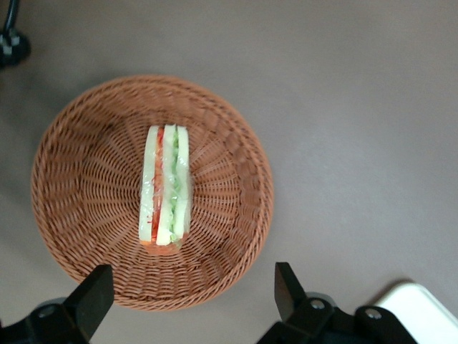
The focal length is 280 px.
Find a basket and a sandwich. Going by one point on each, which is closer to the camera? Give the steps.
Basket: at (86, 173), depth: about 37.4 cm
Sandwich: at (164, 187), depth: about 29.4 cm
Compare the depths: 29.4 < 37.4
Closer: sandwich
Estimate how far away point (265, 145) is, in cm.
38.5
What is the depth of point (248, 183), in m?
0.36
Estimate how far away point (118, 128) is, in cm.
36.4
